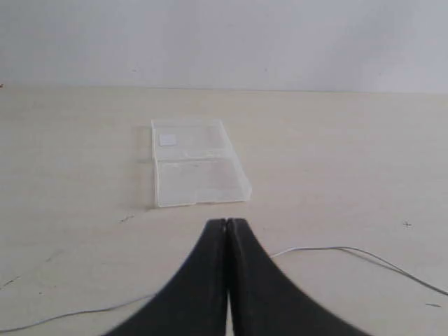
Which side of the fingers is the case located at <199, 170> on, and how far over?
A: 3.2 centimetres left
B: 3.2 centimetres right
Answer: A
From the tips of the fingers, how far forward along the approach axis is the case located at <199, 170>?
A: 54.7 centimetres
B: 32.1 centimetres
Answer: B
